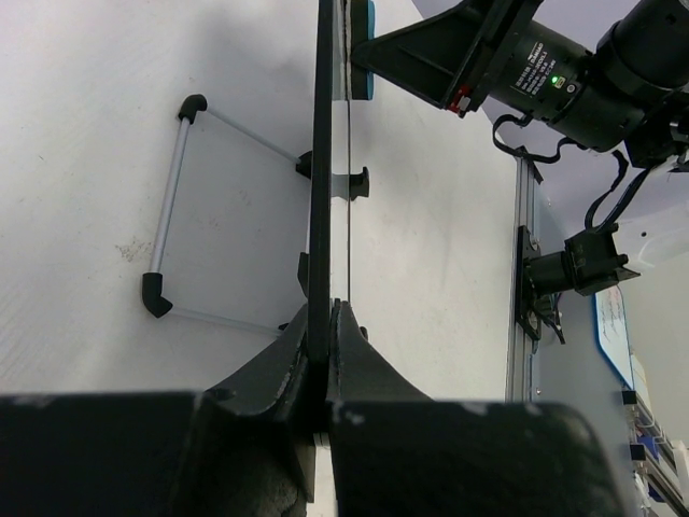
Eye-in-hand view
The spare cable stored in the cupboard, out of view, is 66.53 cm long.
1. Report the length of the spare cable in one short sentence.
The spare cable is 66.53 cm long.
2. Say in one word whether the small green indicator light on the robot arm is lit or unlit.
Lit
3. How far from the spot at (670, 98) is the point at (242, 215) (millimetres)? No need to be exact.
about 311 millimetres
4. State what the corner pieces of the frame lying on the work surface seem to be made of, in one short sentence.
They seem to be made of black plastic.
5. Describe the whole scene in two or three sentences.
A dark gripper in the foreground holds a thin, black-edged object above a pale work surface, where a four-sided frame of light tubes with black corner pieces lies. At the upper right, a black robot arm reaches in with its gripper near a dark block with a blue edge. A metal rail and other equipment are visible along the right side.
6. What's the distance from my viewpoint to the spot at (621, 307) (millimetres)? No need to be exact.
about 1109 millimetres
